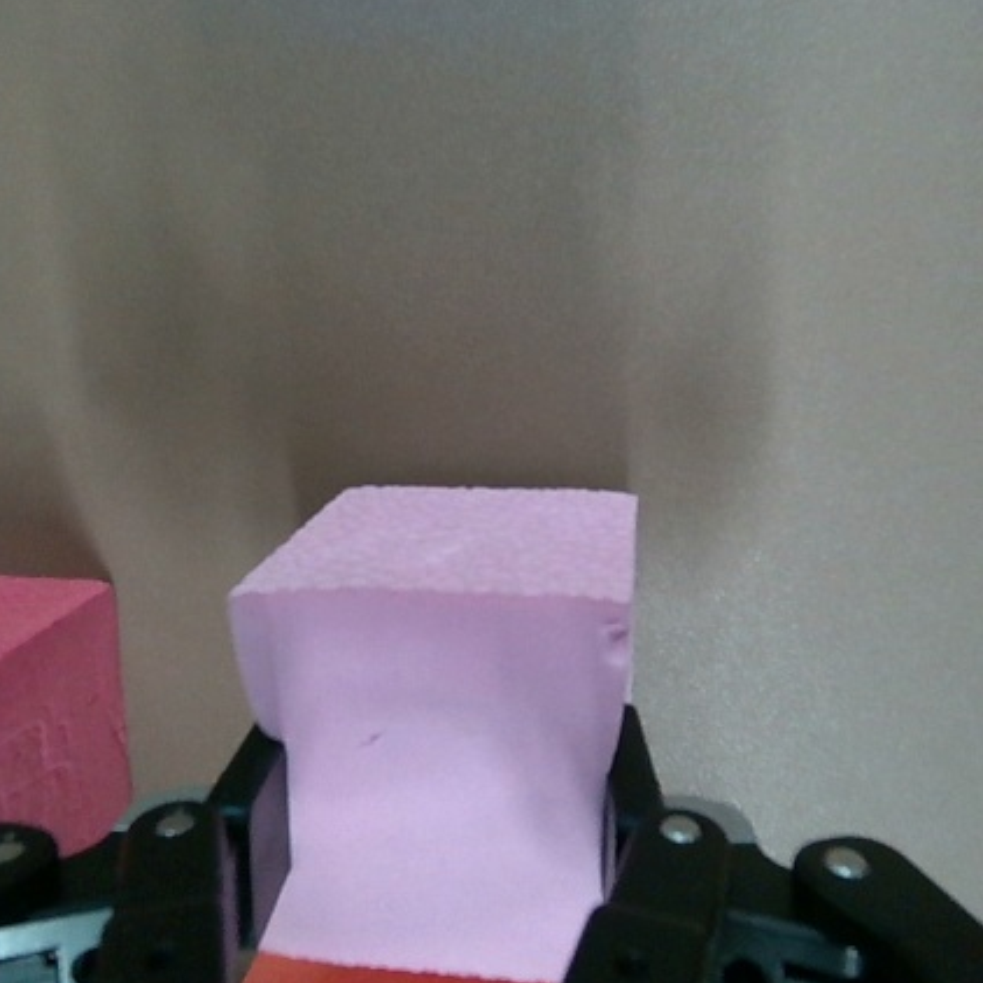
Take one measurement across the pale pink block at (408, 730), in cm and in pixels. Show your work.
Real size: about 5.1 cm
Edge pixels: (264, 726), (616, 737)
Size in pixels = sqrt((616 - 264)^2 + (737 - 726)^2) = 352 px
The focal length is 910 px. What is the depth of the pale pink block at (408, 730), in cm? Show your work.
Depth = focal length * real size / size in pixels = 910 * 5.1 / 352 = 13.2 cm
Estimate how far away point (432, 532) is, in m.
0.15
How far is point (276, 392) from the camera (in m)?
0.20
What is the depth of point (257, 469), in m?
0.20
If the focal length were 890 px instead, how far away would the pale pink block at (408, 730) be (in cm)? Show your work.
Depth = focal length * real size / size in pixels = 890 * 5.1 / 352 = 12.9 cm
